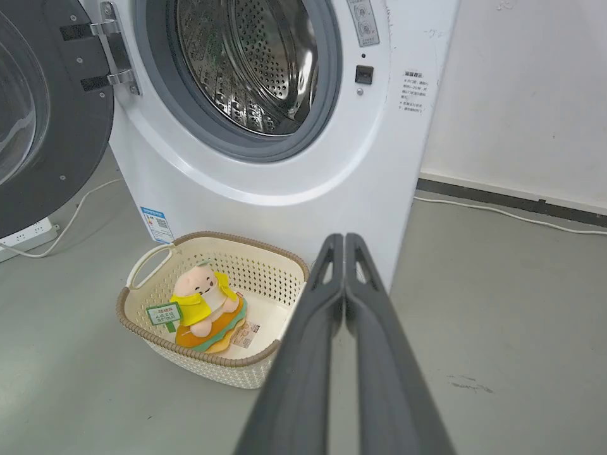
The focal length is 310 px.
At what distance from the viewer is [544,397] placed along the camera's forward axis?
521 mm

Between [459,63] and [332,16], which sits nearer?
[332,16]

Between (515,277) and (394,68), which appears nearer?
(394,68)

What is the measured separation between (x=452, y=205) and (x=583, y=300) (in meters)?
0.44

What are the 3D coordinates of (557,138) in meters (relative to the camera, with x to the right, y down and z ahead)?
(0.700, -0.246, 0.776)

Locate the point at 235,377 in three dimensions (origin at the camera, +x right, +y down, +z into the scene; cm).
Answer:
(-10.9, 24.1, 51.2)

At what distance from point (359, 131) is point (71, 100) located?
1.466ft

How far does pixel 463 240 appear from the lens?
851 millimetres

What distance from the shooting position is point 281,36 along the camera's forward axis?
28.58 inches

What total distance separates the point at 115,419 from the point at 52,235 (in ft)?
2.02

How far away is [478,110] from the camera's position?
821mm

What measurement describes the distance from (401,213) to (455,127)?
1.843ft

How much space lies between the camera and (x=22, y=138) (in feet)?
1.60

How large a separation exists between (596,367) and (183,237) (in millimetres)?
876

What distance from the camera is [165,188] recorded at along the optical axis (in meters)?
0.68

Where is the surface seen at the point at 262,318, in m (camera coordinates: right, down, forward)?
(-0.087, 0.193, 0.676)

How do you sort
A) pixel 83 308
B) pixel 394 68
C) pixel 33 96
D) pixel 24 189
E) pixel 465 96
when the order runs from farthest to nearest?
pixel 465 96
pixel 83 308
pixel 24 189
pixel 33 96
pixel 394 68

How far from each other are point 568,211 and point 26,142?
129.3 centimetres

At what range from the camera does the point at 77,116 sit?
519 millimetres

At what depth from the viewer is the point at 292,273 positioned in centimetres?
62.7

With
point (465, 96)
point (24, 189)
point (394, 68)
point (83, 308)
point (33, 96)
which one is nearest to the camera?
point (394, 68)

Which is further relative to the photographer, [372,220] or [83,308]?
[83,308]

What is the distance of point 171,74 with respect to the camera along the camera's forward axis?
54.8 cm
